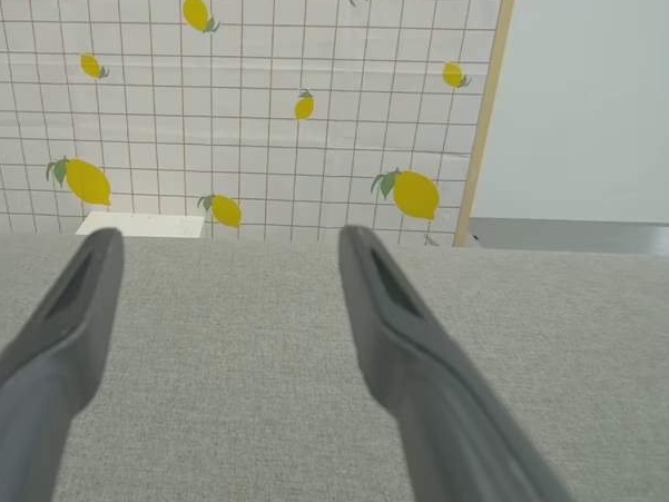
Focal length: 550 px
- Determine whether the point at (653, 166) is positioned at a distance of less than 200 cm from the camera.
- yes
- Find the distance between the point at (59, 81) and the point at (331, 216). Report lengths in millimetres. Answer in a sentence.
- The 3D distance between the point at (59, 81) and the point at (331, 216) comes to 534 mm.
